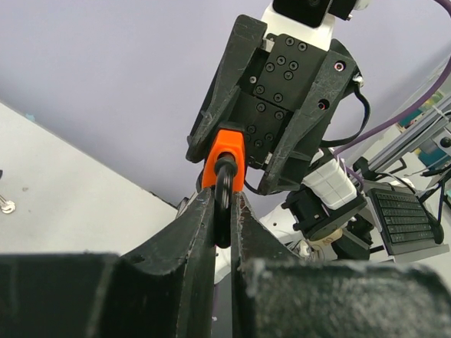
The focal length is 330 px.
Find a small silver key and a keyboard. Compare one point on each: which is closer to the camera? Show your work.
Small silver key: pixel (6, 204), depth ≈ 61.9 cm
Keyboard: pixel (408, 236), depth ≈ 76.4 cm
Comparison: 61.9 < 76.4
Closer: small silver key
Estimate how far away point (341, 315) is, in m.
0.030
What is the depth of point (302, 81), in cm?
23.8
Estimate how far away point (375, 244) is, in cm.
182.1
